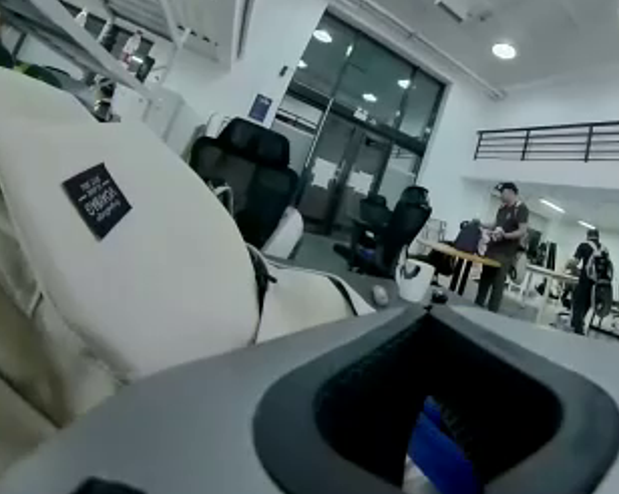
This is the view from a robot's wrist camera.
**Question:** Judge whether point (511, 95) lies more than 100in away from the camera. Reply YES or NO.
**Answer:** YES

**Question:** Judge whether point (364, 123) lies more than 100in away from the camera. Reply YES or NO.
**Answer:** YES

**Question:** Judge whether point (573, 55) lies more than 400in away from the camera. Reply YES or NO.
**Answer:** NO

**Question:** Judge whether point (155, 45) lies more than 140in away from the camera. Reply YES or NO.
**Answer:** YES

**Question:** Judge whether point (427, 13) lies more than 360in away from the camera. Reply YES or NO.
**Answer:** NO

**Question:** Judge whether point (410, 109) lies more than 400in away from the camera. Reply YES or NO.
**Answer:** NO

